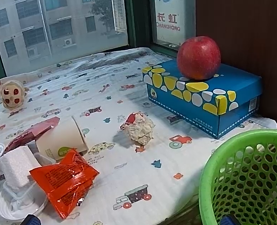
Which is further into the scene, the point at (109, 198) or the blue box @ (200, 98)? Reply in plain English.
Between the blue box @ (200, 98) and the point at (109, 198), the one that lies farther from the camera is the blue box @ (200, 98).
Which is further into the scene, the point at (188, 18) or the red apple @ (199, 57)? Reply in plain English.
Between the red apple @ (199, 57) and the point at (188, 18), the one that lies farther from the camera is the point at (188, 18).
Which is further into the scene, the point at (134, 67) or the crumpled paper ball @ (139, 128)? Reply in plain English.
Between the crumpled paper ball @ (139, 128) and the point at (134, 67), the one that lies farther from the camera is the point at (134, 67).
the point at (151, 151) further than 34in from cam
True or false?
false
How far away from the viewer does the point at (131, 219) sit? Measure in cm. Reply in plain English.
From where the picture was taken, the point at (131, 219) is about 25.9cm away.
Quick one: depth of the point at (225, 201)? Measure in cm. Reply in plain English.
The range from the camera to the point at (225, 201) is 34.9cm.
